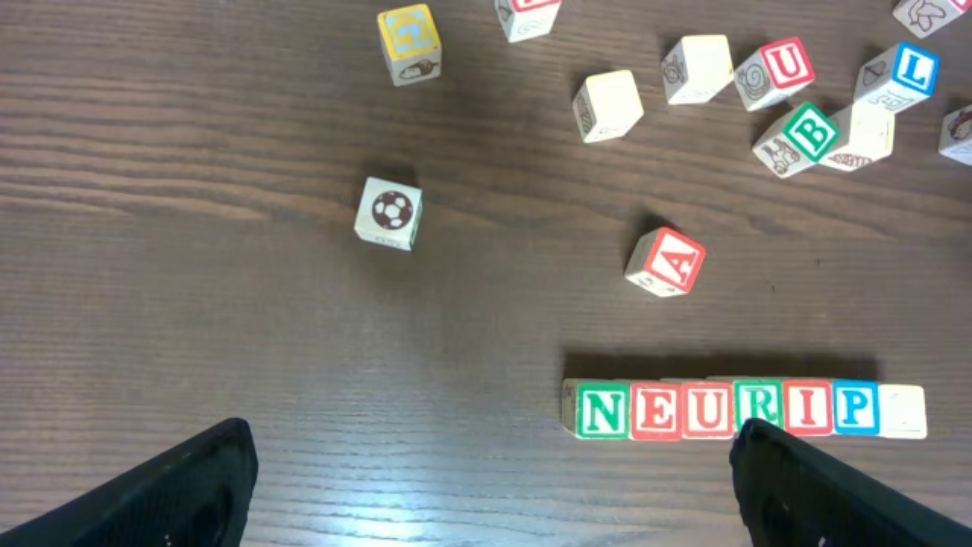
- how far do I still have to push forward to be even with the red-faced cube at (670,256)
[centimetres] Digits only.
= 18.5
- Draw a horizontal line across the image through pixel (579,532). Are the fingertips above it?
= yes
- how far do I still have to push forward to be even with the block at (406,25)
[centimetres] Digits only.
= 24.1
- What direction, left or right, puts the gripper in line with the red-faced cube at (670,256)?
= right
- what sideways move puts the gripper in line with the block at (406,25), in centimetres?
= 4.7 to the left
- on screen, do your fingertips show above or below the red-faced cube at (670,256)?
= below
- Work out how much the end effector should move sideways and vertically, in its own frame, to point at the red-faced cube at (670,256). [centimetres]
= 10.3 to the right, then 4.1 down
